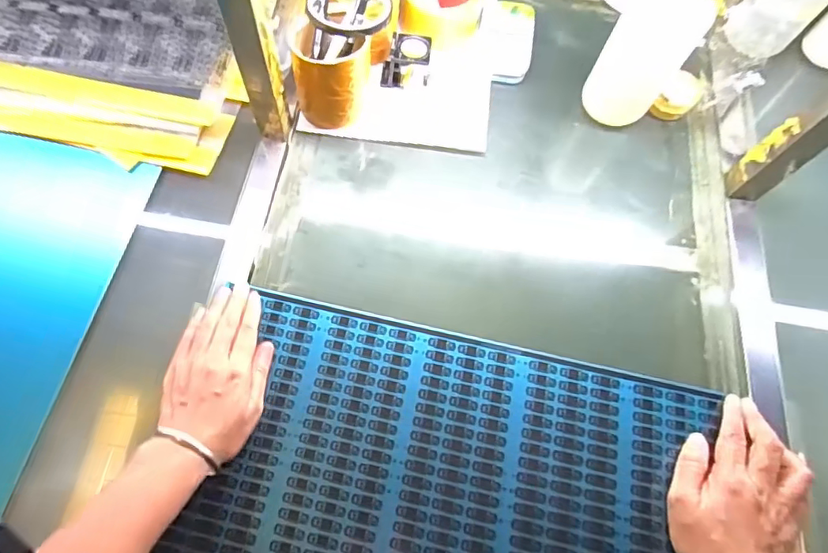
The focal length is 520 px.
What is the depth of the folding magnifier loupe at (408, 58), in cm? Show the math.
Edge pixels: (400, 32), (400, 88)
Physical size ≈ 6.3 cm
Apparent size = 88 - 32 = 56 px
Depth = focal length * physical size / apparent size = 520 * 6.3 / 56 = 58.5 cm
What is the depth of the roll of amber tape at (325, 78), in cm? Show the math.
Edge pixels: (311, 24), (312, 125)
Physical size ≈ 10.7 cm
Apparent size = sqrt((312 - 311)^2 + (125 - 24)^2) = 101 px
Depth = focal length * physical size / apparent size = 520 * 10.7 / 101 = 55.1 cm
